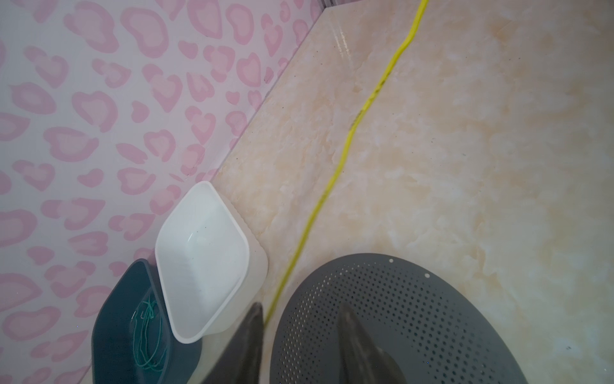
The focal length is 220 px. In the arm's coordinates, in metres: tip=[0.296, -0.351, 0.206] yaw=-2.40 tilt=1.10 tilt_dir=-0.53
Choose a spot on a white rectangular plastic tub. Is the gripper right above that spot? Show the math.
White rectangular plastic tub: at (212, 261)
Going straight down, the gripper lands at: (368, 324)
Gap right in the image ≈ -0.295 m
Gap up in the image ≈ 0.105 m
Image right, in the arm's axes = (cos(yaw), sin(yaw)) = (cos(-2.40), sin(-2.40)) = (-0.737, -0.675)
Image up, in the arm's axes = (-sin(yaw), cos(yaw)) = (0.675, -0.737)
Move = gap right × image right + gap up × image up = -0.295 × (-0.737, -0.675) + 0.105 × (0.675, -0.737) = (0.288, 0.122) m
New position = tip + move = (0.296, -0.351) + (0.288, 0.122) = (0.584, -0.229) m
Distance to move = √(0.288² + 0.122²) = 0.313 m
Lined up (within 0.02 m)? 0.313 ≥ 0.02, so no
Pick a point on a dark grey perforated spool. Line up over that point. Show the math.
Dark grey perforated spool: at (425, 324)
Going straight down, the gripper lands at: (368, 324)
Gap right in the image ≈ 0.045 m
Gap up in the image ≈ -0.002 m
Image right, in the arm's axes = (cos(yaw), sin(yaw)) = (cos(-2.40), sin(-2.40)) = (-0.737, -0.675)
Image up, in the arm's axes = (-sin(yaw), cos(yaw)) = (0.675, -0.737)
Move = gap right × image right + gap up × image up = 0.045 × (-0.737, -0.675) + (-0.002) × (0.675, -0.737) = (-0.035, -0.029) m
New position = tip + move = (0.296, -0.351) + (-0.035, -0.029) = (0.261, -0.380) m
Distance to move = √((-0.035)² + (-0.029)²) = 0.045 m
Lined up to begin with (within 0.02 m)? 0.045 ≥ 0.02, so no
